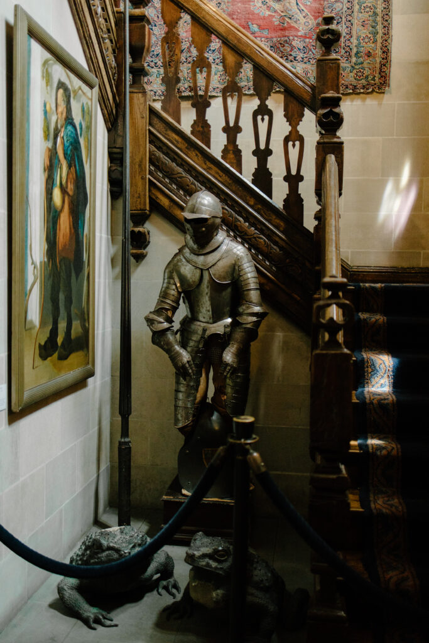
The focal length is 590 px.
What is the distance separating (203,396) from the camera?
358cm

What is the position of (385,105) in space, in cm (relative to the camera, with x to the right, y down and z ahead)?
(143, -180, 493)

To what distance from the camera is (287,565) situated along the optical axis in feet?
10.8

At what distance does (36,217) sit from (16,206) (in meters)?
0.23

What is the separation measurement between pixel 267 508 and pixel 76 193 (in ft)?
7.91

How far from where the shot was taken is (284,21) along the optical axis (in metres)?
4.89

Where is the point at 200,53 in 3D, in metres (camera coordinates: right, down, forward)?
(-0.09, -1.76, 3.88)

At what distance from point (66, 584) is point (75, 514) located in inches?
27.0

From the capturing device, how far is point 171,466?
4129 mm

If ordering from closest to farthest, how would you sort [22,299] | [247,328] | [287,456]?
[22,299], [247,328], [287,456]

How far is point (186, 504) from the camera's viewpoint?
1.89m

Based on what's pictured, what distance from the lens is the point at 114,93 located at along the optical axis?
3881 millimetres

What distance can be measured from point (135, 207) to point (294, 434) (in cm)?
187

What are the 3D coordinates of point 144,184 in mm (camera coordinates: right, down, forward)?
(-467, -906, 3926)

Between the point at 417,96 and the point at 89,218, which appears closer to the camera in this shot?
the point at 89,218

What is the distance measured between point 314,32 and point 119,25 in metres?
1.79

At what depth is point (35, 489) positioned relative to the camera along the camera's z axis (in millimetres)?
2965

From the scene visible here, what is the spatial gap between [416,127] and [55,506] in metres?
4.03

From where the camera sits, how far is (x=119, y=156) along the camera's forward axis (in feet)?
13.0

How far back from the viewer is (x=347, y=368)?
2115 millimetres

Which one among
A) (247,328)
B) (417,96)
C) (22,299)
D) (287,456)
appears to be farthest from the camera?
(417,96)

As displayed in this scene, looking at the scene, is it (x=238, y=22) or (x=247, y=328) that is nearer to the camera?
(x=247, y=328)

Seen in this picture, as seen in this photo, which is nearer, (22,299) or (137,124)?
(22,299)
